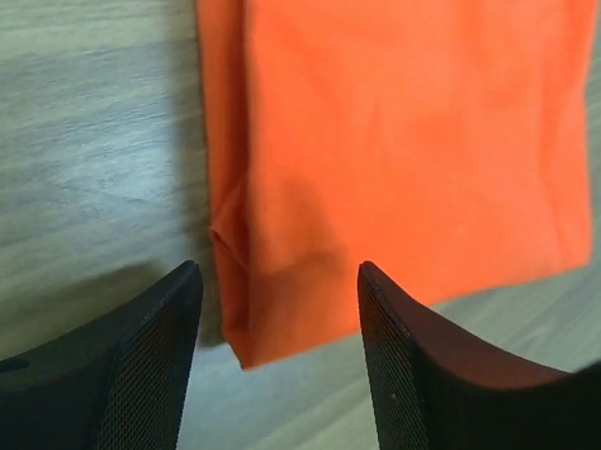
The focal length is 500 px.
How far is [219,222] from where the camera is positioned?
163 mm

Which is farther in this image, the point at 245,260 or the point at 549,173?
the point at 549,173

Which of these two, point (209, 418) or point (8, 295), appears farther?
point (209, 418)

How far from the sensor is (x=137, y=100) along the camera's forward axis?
150 mm

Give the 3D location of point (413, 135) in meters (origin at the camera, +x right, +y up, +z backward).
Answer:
(0.047, 0.037, -0.205)

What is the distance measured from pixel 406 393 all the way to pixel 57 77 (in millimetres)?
122

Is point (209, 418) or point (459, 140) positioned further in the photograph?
point (459, 140)

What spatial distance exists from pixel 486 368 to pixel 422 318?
0.027 metres

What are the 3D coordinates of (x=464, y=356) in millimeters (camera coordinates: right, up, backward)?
(26, -21, -78)

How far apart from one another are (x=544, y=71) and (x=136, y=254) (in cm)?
24.0

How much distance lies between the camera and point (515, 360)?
78 mm

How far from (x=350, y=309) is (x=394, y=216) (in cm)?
4.2

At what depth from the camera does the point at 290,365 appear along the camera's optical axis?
190 millimetres

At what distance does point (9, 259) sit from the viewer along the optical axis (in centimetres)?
13.1

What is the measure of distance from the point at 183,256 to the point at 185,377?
0.043 m

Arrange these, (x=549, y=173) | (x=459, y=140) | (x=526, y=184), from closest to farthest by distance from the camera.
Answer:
1. (x=459, y=140)
2. (x=526, y=184)
3. (x=549, y=173)

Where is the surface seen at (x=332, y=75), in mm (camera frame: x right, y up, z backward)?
(12, 54, -177)

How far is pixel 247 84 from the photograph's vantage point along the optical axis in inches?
6.20

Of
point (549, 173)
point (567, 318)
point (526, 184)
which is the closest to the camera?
point (526, 184)

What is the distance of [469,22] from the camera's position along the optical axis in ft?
0.751

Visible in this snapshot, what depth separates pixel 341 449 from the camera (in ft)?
0.683

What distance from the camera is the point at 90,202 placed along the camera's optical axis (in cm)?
14.3
